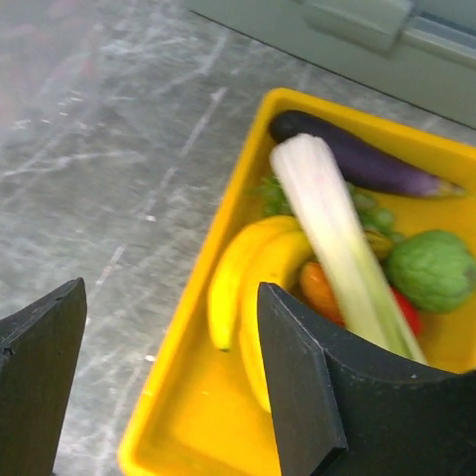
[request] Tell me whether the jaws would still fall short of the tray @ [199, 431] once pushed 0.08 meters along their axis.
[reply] no
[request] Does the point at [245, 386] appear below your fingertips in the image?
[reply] yes
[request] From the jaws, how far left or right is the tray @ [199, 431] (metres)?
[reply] 0.016 to the right
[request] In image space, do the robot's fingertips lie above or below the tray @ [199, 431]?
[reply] above
